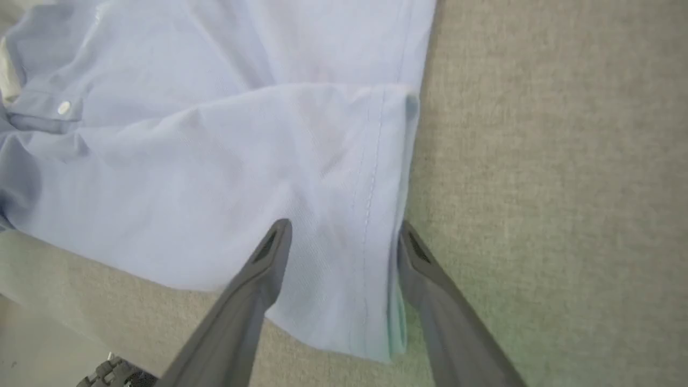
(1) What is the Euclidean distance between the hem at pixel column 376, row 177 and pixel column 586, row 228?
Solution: Looks like 79 millimeters.
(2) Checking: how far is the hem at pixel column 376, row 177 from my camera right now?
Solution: The hem at pixel column 376, row 177 sits about 105 millimeters away.
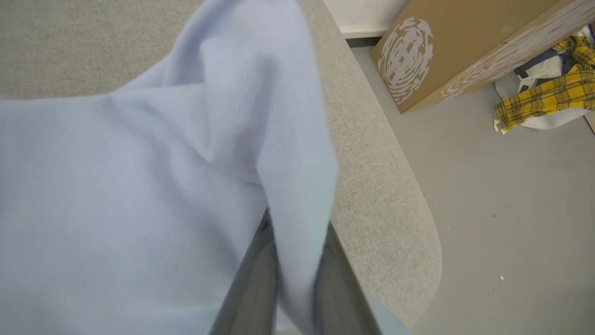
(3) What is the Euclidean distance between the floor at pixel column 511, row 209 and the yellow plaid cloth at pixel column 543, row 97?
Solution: Looks like 401 millimeters.
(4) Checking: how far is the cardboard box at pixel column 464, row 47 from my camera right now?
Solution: The cardboard box at pixel column 464, row 47 sits about 546 millimeters away.
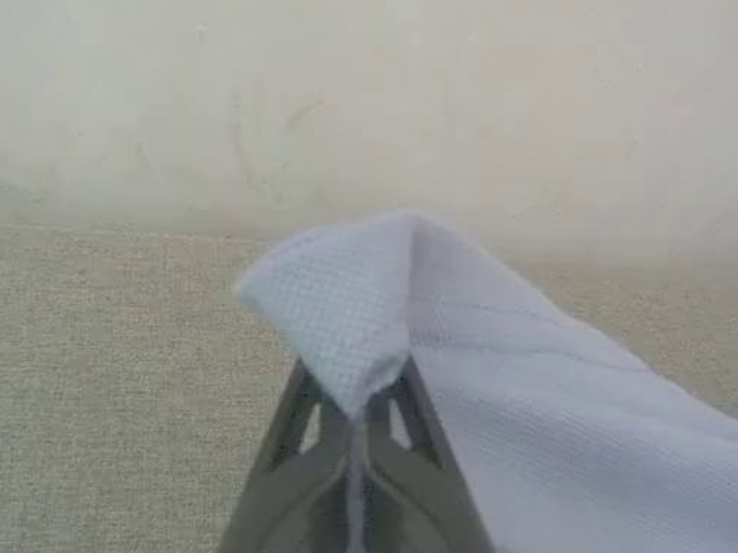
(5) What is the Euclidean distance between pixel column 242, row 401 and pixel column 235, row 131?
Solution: Looks like 218 millimeters.
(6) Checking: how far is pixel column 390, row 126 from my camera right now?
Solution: Pixel column 390, row 126 sits about 467 millimeters away.
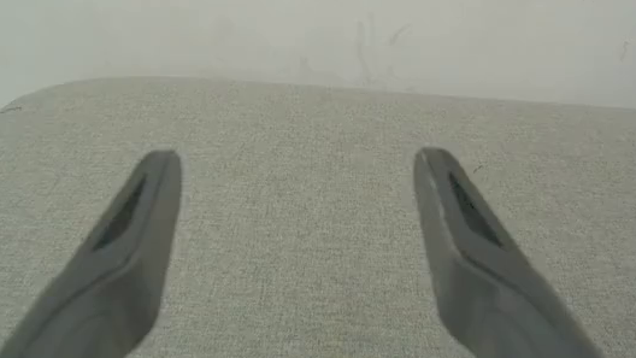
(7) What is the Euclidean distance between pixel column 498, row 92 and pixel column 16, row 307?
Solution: Looks like 514 millimeters.
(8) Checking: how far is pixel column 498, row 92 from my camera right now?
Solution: Pixel column 498, row 92 sits about 642 millimeters away.
